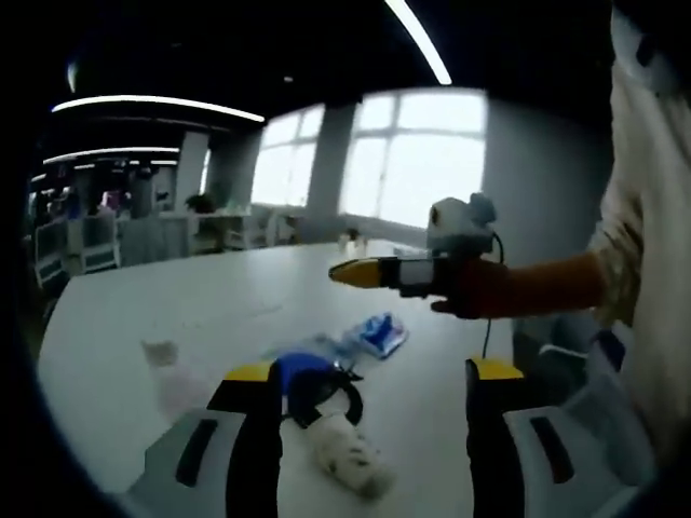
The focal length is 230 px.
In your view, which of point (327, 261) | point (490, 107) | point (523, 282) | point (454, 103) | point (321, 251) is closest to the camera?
point (523, 282)

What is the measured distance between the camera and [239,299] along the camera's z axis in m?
0.553

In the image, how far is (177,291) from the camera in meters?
0.492

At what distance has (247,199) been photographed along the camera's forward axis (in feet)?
13.468

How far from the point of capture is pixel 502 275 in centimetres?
22.3

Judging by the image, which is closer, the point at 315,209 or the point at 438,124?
the point at 438,124

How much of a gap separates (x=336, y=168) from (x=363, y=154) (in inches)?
17.60

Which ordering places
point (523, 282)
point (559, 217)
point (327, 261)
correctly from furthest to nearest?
point (559, 217) > point (327, 261) > point (523, 282)

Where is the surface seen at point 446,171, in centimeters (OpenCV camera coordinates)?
(85.2, -103.4, 224.3)

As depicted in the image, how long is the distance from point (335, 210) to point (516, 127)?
8.253 ft

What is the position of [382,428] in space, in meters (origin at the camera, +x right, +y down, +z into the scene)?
(0.020, 0.224, 0.258)

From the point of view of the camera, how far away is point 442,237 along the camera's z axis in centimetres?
25.0

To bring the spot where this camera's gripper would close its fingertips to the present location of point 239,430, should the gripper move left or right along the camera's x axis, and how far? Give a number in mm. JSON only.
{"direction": "left", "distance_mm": 39}

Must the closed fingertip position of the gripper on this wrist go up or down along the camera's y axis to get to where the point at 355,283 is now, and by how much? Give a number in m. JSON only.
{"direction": "up", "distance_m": 0.035}

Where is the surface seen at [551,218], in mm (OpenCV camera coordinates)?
(1802, -469, 1692)

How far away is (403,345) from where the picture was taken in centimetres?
48.4

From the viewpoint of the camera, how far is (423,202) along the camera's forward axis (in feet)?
8.008

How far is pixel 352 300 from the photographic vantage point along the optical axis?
27.17 inches

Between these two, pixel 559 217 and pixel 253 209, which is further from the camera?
pixel 253 209

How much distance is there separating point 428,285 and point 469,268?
2.19 inches

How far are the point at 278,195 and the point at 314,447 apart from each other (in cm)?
402.1

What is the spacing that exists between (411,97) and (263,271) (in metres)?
2.741

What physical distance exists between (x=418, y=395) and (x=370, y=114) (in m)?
3.171

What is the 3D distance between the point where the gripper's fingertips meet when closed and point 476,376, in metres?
0.064

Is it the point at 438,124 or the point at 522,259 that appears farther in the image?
the point at 438,124

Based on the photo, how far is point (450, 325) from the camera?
60.8 centimetres

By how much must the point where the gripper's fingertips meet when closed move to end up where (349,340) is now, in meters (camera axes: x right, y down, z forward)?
(-0.036, 0.101, 0.324)
